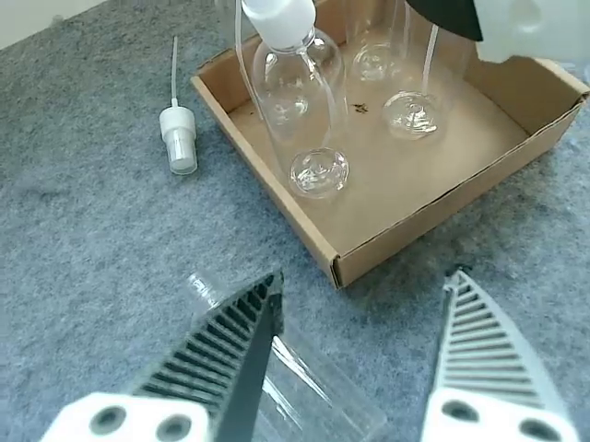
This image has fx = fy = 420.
When you look at this picture and think about how far things are from the camera, which would you say is nearer, point column 3, row 385 or point column 224, row 390? Tell me briefly. Point column 224, row 390.
Is point column 142, row 338 nearer the camera than point column 243, row 122, or is it the reverse? Answer in a sentence. That's point column 142, row 338.
Give me the depth of point column 564, row 231. No need to be exact. Tell me briefly. Estimated at 8 inches.
